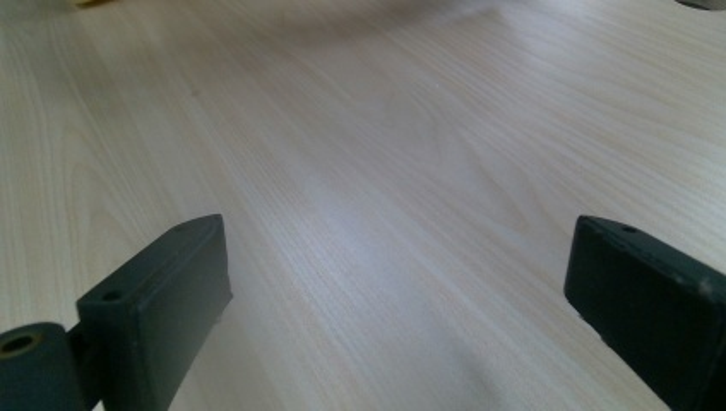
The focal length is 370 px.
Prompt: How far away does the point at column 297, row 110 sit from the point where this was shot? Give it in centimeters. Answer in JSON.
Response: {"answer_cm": 23.4}

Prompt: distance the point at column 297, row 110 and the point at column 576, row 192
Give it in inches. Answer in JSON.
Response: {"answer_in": 6.5}

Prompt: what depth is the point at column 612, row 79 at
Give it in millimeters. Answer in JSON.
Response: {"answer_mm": 237}

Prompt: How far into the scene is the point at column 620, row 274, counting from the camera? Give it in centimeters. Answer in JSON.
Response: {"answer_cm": 8.0}

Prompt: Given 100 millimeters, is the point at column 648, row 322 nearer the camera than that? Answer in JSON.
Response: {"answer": true}

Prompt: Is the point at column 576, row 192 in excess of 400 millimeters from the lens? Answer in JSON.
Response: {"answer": false}

